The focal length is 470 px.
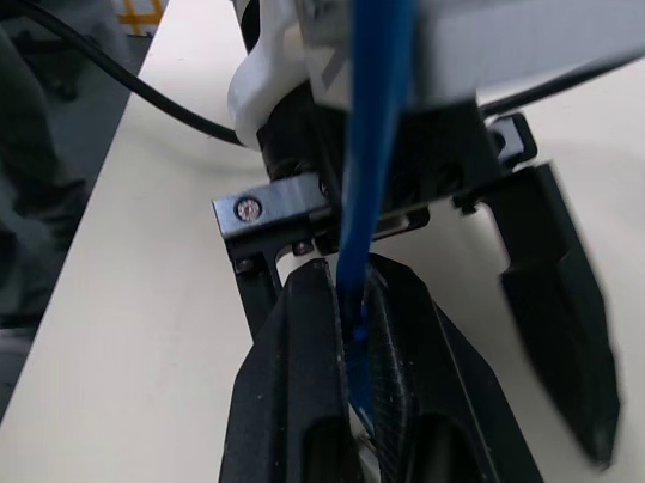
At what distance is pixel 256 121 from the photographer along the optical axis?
128 mm

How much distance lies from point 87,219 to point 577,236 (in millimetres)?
180

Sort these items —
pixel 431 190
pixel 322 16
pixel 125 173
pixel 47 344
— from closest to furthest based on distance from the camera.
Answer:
1. pixel 322 16
2. pixel 431 190
3. pixel 47 344
4. pixel 125 173

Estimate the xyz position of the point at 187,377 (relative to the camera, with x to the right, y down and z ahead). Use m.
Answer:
(-0.043, 0.044, 0.149)

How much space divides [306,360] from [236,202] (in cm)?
5.7

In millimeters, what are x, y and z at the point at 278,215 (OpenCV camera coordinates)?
(-11, -6, 113)

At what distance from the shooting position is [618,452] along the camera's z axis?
0.385ft

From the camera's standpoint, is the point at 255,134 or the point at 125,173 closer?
the point at 255,134

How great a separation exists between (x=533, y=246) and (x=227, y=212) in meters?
0.078

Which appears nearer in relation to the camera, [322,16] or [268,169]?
[322,16]

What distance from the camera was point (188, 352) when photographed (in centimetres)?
15.4

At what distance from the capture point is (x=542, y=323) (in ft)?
0.401

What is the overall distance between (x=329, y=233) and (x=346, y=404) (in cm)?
6.1

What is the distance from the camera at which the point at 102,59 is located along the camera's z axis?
0.192 meters

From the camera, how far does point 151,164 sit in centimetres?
20.8

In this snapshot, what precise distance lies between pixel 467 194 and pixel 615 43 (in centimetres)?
6.7

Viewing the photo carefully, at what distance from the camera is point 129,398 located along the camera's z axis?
0.483ft

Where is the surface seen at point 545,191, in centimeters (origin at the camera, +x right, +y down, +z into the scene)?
(5.5, -1.2, 11.8)

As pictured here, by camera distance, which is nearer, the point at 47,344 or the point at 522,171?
the point at 522,171

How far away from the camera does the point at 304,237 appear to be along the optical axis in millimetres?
116

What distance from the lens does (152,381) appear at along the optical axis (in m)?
0.150

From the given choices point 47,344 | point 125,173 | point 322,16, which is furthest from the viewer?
point 125,173

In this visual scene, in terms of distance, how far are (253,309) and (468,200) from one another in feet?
0.213
